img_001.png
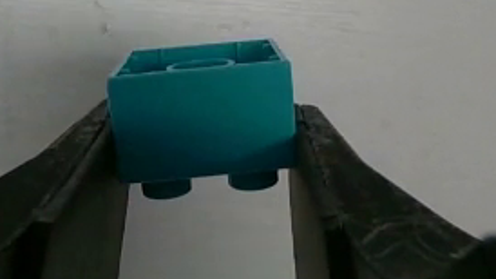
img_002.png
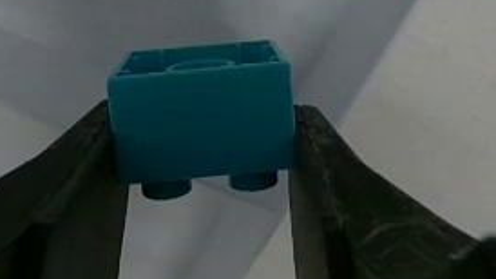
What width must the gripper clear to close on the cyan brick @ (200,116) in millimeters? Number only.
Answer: 33
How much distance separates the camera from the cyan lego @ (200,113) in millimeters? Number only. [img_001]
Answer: 125
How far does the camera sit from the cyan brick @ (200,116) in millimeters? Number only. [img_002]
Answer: 125
